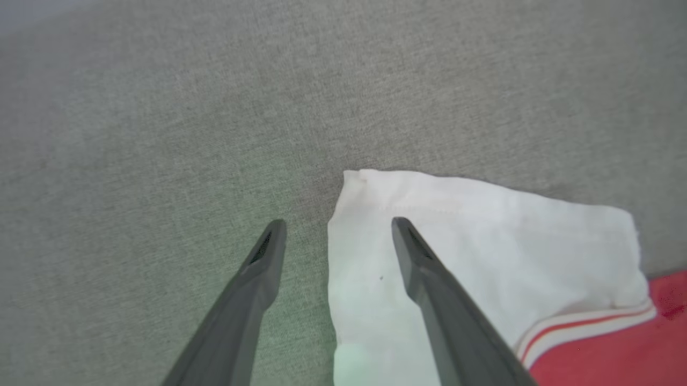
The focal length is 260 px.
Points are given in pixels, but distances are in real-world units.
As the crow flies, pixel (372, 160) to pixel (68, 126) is 190 millimetres.
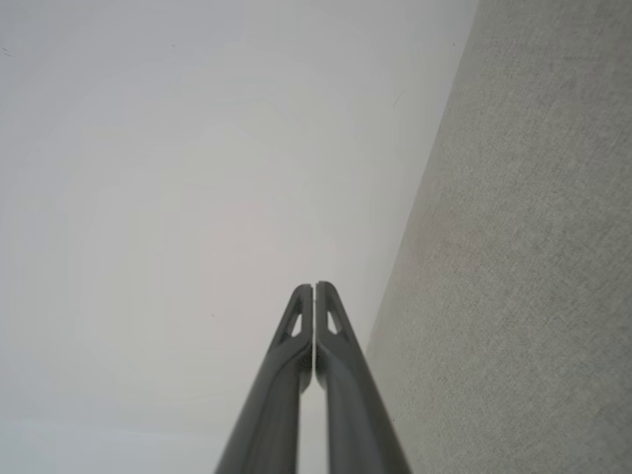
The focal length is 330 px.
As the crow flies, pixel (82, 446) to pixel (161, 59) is 916 millimetres.
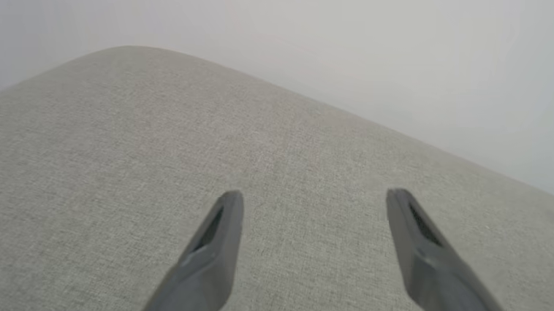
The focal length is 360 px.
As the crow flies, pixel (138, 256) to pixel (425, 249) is 181 millimetres.
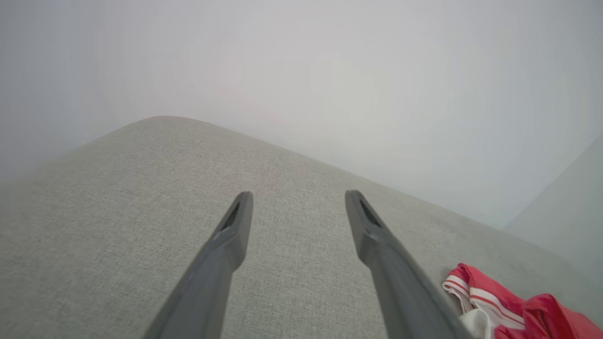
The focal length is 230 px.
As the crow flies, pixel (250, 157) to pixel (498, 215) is 801 millimetres.
